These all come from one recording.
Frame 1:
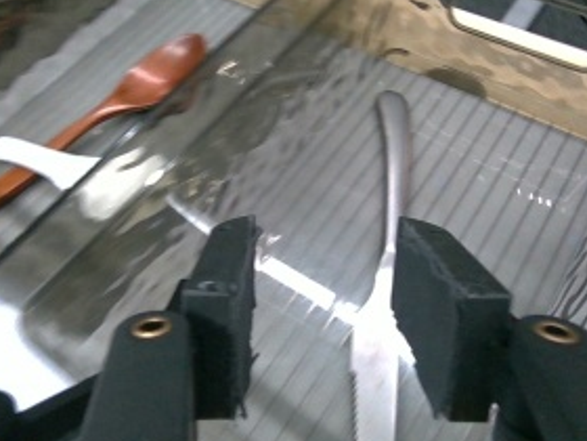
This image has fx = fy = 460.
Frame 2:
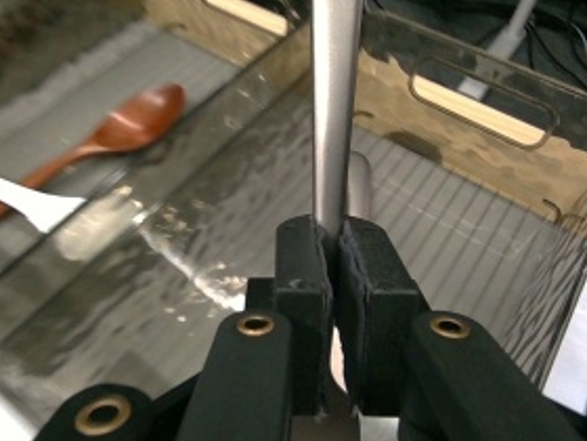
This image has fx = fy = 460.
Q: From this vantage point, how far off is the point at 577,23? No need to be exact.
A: 1514 mm
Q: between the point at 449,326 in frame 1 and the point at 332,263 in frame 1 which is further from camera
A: the point at 332,263 in frame 1
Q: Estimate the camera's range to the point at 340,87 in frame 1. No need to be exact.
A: 281 mm
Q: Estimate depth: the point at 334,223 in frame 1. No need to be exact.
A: 237 mm
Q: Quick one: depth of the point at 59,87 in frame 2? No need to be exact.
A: 322 mm
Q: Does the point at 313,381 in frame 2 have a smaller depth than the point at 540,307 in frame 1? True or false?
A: true
